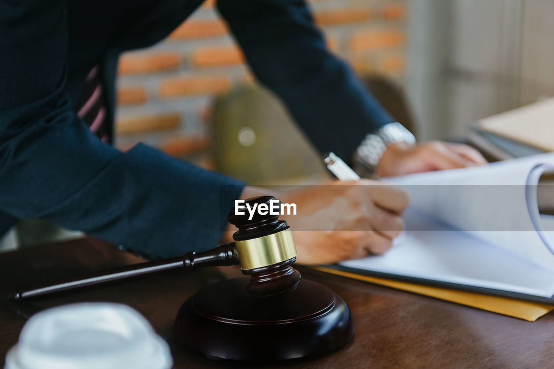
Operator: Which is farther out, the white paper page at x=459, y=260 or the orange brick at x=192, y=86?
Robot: Farther: the orange brick
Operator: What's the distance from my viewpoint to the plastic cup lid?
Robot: About 51.5 centimeters.
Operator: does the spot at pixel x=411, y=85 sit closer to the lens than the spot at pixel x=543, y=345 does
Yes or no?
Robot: No
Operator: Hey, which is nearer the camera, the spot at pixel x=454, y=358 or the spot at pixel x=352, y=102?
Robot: The spot at pixel x=454, y=358 is nearer.
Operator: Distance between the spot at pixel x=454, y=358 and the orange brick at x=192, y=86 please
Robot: approx 142.3 centimeters
